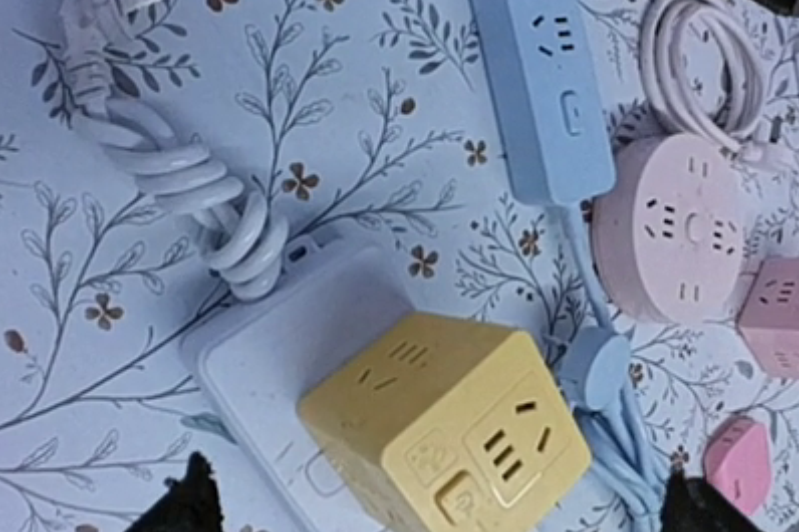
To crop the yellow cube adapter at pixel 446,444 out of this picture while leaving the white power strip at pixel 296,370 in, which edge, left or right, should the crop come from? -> right
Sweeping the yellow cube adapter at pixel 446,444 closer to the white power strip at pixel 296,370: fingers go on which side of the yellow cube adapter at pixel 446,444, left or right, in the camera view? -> right
